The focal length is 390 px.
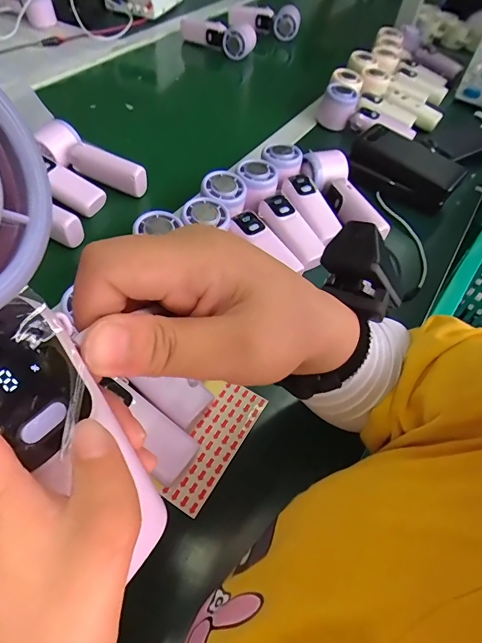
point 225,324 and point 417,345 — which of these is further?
point 417,345

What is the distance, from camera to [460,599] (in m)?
0.162

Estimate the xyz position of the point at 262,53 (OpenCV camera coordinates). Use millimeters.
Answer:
(57, -701, 1027)

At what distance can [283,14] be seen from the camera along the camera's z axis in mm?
935

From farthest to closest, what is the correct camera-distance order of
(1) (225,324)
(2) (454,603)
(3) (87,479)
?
(2) (454,603), (1) (225,324), (3) (87,479)

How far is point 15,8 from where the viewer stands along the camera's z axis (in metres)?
0.839

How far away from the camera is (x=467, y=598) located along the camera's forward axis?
16.1cm

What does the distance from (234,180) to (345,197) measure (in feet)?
0.485

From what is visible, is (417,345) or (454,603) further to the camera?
(417,345)

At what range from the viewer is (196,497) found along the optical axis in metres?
0.322

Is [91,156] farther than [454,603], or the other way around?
[91,156]

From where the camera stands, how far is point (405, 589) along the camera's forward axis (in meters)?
0.177

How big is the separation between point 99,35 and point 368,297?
36.68 inches

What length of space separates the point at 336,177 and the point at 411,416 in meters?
0.366

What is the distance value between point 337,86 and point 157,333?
717 mm

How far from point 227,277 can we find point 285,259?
1.119 ft

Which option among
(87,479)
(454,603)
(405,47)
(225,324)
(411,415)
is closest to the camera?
(87,479)

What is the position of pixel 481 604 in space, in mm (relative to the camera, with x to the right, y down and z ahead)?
(96, 113, 157)

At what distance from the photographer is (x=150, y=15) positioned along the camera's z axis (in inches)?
36.33

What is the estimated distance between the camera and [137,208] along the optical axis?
555 millimetres

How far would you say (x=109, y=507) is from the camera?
90 millimetres

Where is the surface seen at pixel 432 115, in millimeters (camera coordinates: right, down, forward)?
(333, -359, 685)

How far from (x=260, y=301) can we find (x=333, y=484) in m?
0.170
